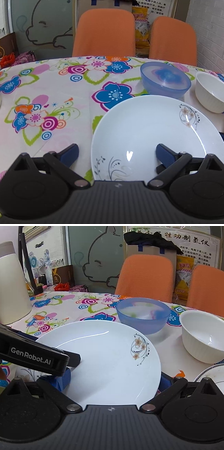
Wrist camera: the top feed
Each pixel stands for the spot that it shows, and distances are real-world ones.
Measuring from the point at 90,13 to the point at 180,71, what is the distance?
66.6 cm

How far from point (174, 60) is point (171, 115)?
73.0cm

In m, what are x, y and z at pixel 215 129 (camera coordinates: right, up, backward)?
(0.145, -0.024, -0.135)

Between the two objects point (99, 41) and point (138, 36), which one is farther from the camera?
point (138, 36)

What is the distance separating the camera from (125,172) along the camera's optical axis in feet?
0.430

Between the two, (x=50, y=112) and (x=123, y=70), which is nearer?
(x=50, y=112)

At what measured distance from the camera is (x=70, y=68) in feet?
0.961

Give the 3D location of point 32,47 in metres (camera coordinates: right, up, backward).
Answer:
(-0.900, 0.716, -1.091)

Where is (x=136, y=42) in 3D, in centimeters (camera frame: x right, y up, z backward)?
(20.0, 59.8, -96.9)

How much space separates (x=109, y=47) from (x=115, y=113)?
63.9 centimetres

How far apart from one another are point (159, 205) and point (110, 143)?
101 mm

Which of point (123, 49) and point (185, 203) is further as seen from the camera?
point (123, 49)

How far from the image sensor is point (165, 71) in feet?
0.819

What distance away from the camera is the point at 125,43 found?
0.651 m

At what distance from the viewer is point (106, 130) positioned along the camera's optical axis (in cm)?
14.2

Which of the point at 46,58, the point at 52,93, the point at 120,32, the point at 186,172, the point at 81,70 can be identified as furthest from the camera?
the point at 46,58

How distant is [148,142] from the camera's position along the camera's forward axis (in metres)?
0.154

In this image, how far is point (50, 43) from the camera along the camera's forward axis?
110.5 cm

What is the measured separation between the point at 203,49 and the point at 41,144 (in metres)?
1.168

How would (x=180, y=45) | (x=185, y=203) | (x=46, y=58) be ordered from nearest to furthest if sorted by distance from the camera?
(x=185, y=203), (x=180, y=45), (x=46, y=58)

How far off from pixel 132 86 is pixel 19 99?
0.235 meters

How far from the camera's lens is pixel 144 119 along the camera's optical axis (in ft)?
0.545

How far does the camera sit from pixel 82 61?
0.324m
